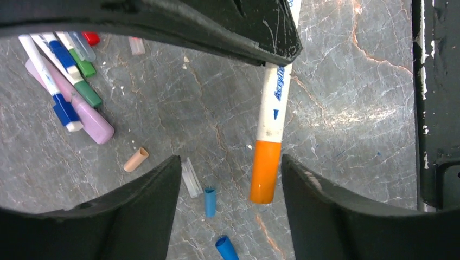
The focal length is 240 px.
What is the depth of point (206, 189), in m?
0.263
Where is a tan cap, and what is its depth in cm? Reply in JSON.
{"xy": [139, 156], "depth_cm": 25.7}
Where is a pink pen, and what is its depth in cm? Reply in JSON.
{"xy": [98, 127], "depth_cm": 24.7}
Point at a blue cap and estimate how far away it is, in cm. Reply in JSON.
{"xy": [210, 192], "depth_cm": 25.7}
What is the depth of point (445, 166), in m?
0.222
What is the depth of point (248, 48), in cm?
8.6
